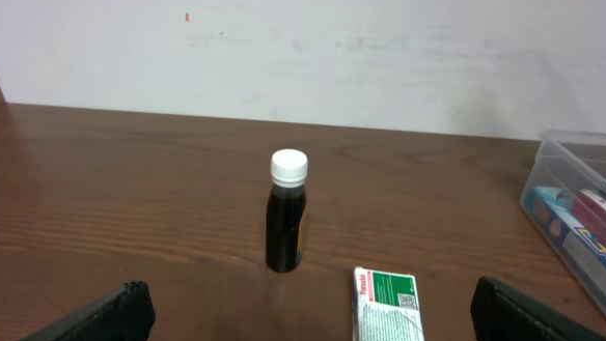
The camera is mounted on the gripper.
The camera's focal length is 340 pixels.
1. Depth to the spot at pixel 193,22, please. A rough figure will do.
The camera is 54 cm from the spot at pixel 193,22.
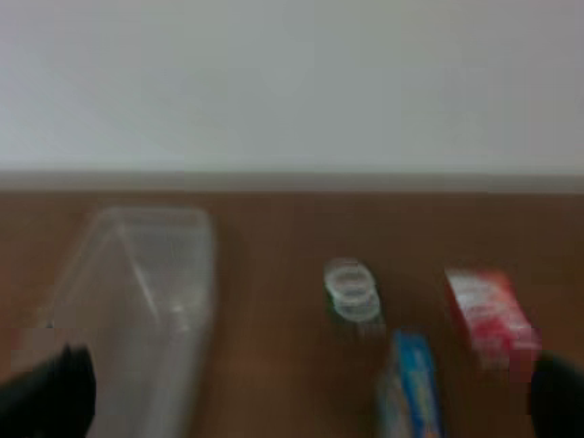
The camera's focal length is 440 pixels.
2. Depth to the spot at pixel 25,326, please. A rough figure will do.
The camera is 51 cm from the spot at pixel 25,326.
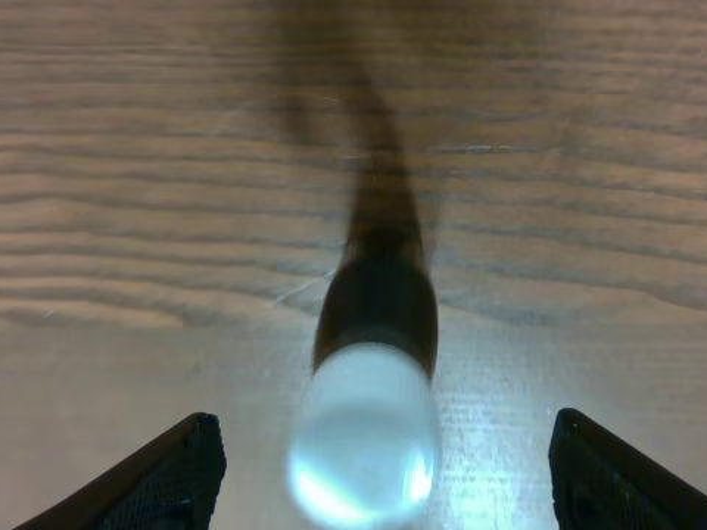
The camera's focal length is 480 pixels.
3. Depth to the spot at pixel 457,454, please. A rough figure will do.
The camera is 21 cm from the spot at pixel 457,454.
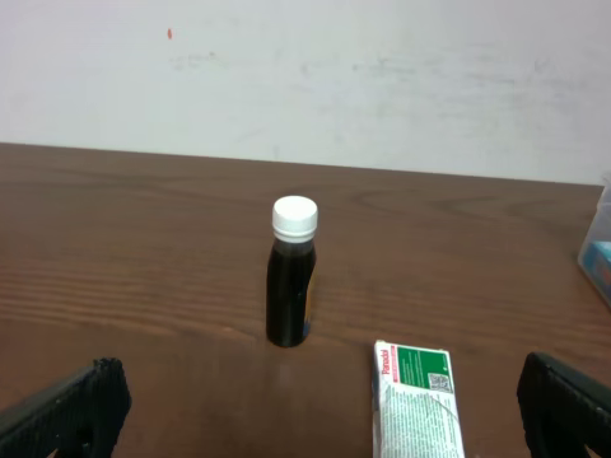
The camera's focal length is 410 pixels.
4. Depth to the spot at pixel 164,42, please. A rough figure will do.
The camera is 55 cm from the spot at pixel 164,42.
